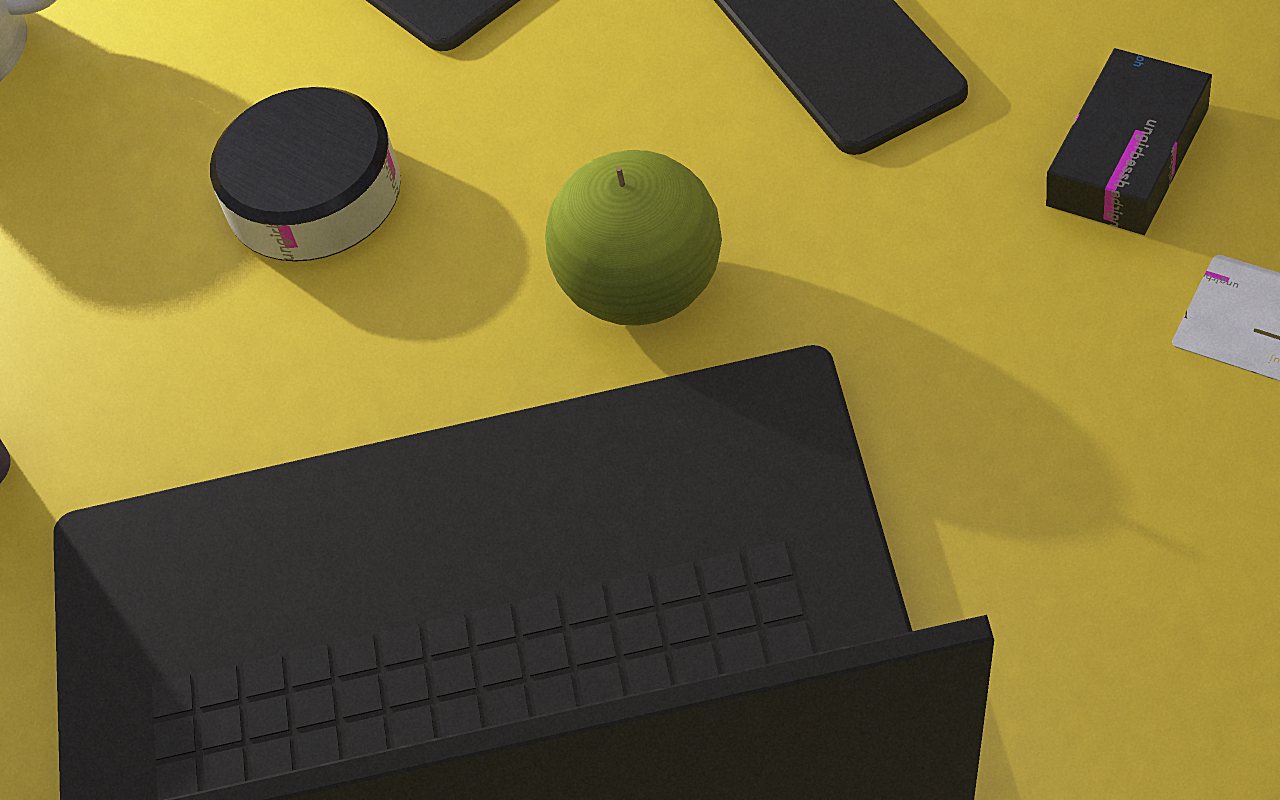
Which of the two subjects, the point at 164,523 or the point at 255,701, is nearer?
the point at 255,701

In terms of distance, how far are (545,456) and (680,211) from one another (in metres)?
0.119

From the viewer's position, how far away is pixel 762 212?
1028 mm

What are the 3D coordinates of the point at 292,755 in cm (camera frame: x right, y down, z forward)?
(-13.7, 14.0, 88.3)

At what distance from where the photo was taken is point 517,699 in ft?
2.897

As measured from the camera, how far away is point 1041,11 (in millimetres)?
1078

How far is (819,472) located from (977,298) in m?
0.119

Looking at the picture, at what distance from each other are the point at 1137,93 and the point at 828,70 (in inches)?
5.76

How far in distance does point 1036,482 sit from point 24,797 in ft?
1.412

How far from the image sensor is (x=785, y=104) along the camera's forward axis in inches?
41.93

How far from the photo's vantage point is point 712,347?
3.239 feet

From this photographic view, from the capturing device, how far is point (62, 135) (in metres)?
1.117

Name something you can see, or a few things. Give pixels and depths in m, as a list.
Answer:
- can [305,173]: 1.032 m

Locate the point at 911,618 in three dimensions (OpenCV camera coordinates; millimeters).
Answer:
(108, 87, 896)

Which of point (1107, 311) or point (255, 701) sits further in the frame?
point (1107, 311)

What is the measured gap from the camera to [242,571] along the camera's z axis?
0.937m

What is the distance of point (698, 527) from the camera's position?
3.017ft
